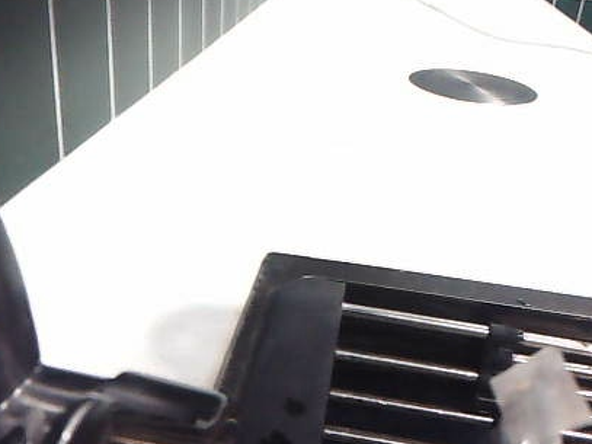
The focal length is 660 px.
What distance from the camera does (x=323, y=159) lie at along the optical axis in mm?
590

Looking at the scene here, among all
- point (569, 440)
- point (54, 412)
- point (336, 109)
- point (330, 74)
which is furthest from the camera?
point (330, 74)

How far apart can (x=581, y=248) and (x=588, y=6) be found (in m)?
1.61

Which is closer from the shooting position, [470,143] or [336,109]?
[470,143]

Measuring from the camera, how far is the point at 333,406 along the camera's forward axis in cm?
40.1

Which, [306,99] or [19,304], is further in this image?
[306,99]

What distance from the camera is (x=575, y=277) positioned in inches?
17.34

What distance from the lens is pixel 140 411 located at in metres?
0.17

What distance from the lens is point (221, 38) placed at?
743 mm

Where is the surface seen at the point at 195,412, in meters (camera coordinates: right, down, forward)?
(-0.025, 0.048, 0.170)

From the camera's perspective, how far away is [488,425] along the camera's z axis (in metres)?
0.39

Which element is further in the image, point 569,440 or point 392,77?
point 392,77

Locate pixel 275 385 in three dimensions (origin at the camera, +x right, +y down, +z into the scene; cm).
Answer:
(-0.9, 7.6, 31.2)

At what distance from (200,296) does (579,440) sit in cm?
23.9

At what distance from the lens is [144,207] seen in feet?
1.57

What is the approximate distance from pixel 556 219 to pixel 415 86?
0.37 metres

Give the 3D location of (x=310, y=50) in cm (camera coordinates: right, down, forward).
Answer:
(2.2, -25.5, 96.8)

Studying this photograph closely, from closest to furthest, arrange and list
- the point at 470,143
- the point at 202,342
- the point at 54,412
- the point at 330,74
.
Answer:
the point at 54,412
the point at 202,342
the point at 470,143
the point at 330,74

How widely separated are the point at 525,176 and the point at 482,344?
0.836 feet

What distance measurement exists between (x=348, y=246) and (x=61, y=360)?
0.20 metres

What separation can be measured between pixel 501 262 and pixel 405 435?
0.450 feet

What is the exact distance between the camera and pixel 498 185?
1.870 feet

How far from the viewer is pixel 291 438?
28.4 cm
